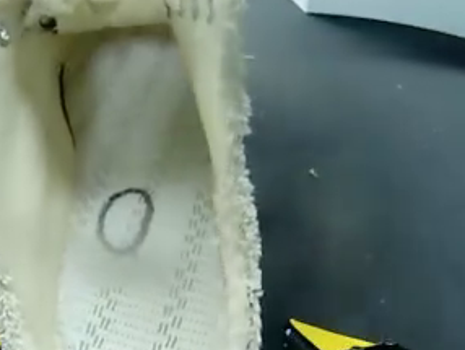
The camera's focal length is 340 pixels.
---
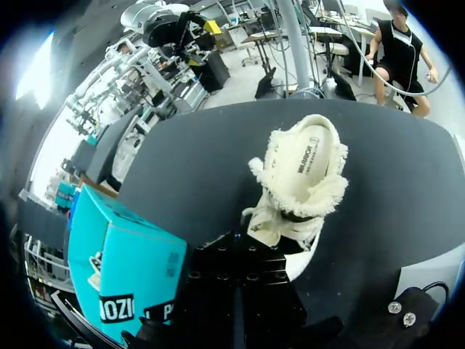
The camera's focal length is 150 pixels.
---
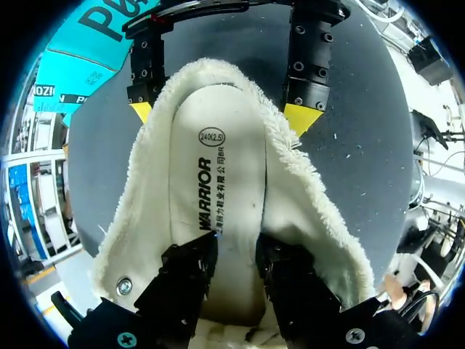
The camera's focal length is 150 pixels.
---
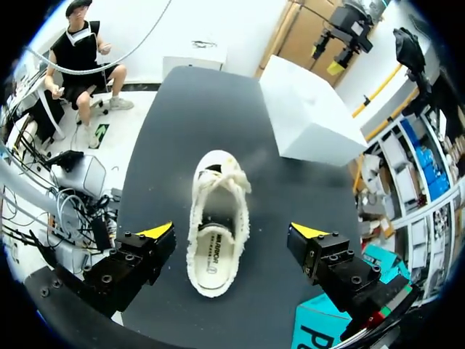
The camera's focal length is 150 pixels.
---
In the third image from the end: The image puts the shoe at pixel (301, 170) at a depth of 21.2 cm.
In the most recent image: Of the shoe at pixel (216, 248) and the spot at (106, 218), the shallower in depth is the shoe at pixel (216, 248).
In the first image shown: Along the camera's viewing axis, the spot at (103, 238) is 12.6 cm out.
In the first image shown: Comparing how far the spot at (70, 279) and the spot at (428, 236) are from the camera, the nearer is the spot at (70, 279).
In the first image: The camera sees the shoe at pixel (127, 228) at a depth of 13.0 cm.
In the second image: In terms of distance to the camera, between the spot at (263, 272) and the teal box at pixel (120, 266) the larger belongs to the teal box at pixel (120, 266).
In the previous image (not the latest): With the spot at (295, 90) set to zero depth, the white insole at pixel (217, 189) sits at 3.5 cm.
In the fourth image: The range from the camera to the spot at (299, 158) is 40.8 cm.
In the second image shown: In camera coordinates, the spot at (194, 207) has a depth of 29.3 cm.
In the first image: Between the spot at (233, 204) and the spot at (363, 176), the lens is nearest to the spot at (233, 204).
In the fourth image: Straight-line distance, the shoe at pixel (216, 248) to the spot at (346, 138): 39.4 cm.
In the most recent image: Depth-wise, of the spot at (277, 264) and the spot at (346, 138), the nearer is the spot at (277, 264).
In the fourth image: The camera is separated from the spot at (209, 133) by 36.5 cm.
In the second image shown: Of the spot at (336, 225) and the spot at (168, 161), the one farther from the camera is the spot at (168, 161).
